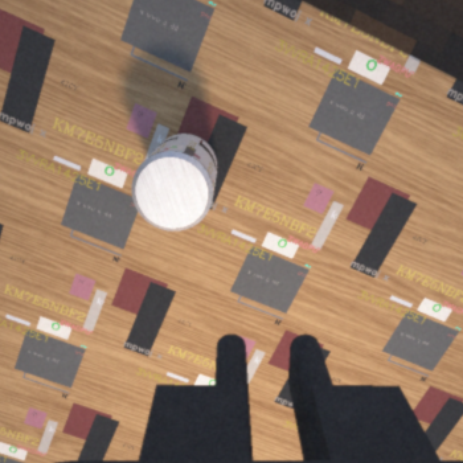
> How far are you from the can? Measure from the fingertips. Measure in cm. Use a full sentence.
The distance separating the can from the fingertips is 28.5 cm.
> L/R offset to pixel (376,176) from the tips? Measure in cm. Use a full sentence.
Laterally, pixel (376,176) lies away from the gripper tips by 14.5 cm right.
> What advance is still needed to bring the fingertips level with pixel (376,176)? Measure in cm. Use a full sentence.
Counting only the direction the gripper points, pixel (376,176) is ahead of the jaw tips by 40.1 cm.
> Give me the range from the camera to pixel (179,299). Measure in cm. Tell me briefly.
From the lens, pixel (179,299) is about 55.8 cm away.
